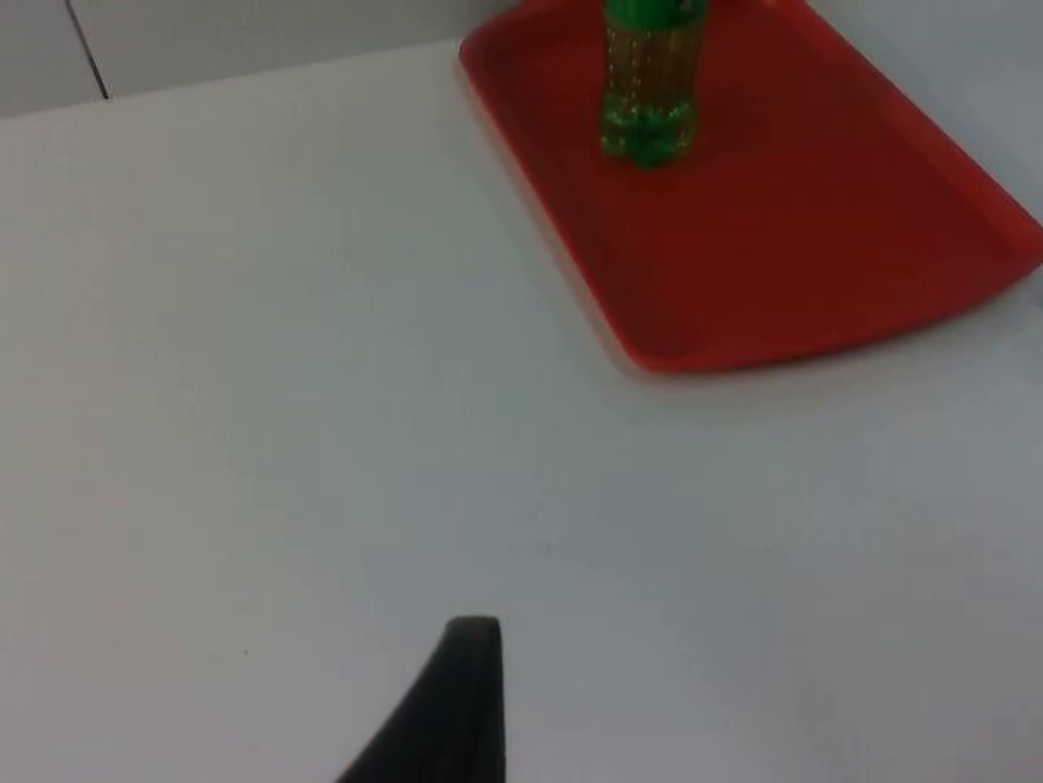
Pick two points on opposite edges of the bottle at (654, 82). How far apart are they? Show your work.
Actual size ≈ 5.2 cm
Edges: (606, 81), (694, 83)
Apparent size = √((694 − 606)² + (83 − 81)²) = 88 px
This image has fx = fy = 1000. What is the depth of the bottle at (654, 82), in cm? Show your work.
Depth = focal length × actual size ÷ apparent size = 1000 × 5.2 ÷ 88 = 59.1 cm
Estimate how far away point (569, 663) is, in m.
0.420
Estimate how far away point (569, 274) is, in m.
0.572
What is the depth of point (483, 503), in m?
0.472
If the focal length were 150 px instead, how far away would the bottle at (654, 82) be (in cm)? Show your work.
Depth = focal length × actual size ÷ apparent size = 150 × 5.2 ÷ 88 = 8.9 cm
